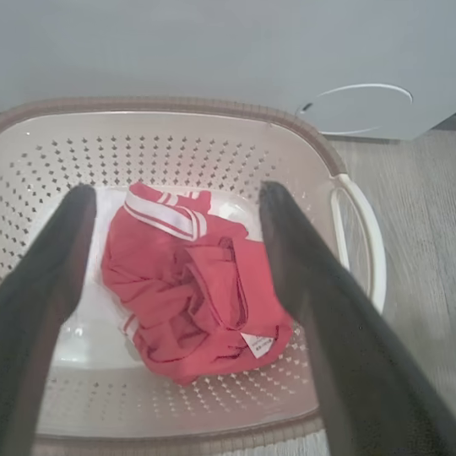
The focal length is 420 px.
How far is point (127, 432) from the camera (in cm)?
27.0
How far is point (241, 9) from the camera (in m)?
0.297
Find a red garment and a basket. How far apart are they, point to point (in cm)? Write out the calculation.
Red garment: pixel (192, 292), depth ≈ 37.6 cm
Basket: pixel (32, 174), depth ≈ 39.2 cm
Difference across the image ≈ 18.6 cm
Depth difference = 39.2 - 37.6 = 1.6 cm
Total distance = sqrt(difference across the image^2 + depth difference^2) = sqrt(18.6^2 + 1.6^2) = 18.7 cm
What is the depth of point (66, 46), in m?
0.337
